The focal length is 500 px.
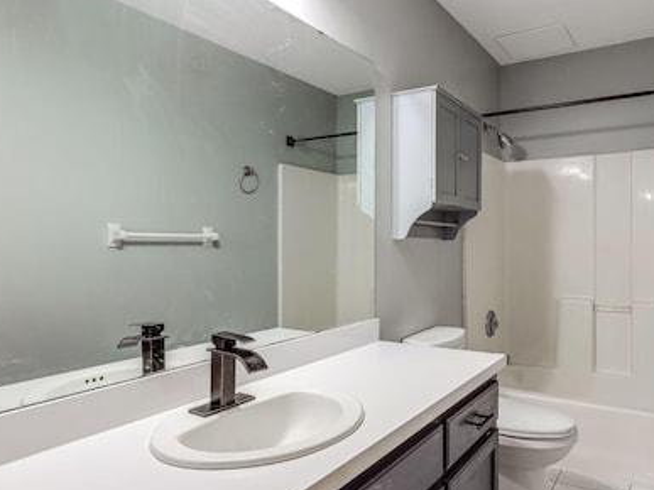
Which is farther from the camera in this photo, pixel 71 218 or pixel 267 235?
pixel 267 235

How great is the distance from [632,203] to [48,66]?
310cm

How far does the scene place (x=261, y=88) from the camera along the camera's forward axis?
1.56 meters

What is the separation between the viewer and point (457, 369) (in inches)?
60.4

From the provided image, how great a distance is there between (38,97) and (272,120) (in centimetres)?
69

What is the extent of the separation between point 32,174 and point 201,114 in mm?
469

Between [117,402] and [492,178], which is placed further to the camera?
[492,178]

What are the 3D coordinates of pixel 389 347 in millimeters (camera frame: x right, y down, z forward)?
(244, 389, 1907)

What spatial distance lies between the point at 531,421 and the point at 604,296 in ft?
4.88

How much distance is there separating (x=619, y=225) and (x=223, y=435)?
2.81 metres

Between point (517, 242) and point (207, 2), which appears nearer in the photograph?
point (207, 2)

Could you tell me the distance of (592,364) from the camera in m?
3.04

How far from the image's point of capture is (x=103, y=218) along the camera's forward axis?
1.14 m

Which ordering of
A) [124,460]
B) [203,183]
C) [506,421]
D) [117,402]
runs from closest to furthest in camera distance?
1. [124,460]
2. [117,402]
3. [203,183]
4. [506,421]

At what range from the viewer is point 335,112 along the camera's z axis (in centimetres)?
185

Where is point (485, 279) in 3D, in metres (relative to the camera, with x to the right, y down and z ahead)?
(1.00, 0.22, 3.07)

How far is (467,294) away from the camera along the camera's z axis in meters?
2.82

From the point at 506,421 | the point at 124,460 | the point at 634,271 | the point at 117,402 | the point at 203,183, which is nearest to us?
the point at 124,460

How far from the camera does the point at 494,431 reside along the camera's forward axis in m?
1.63

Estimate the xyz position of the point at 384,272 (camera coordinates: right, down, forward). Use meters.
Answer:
(0.25, 0.12, 2.11)

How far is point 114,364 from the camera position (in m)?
1.17

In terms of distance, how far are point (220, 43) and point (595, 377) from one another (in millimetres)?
2910

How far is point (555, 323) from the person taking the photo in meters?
3.19
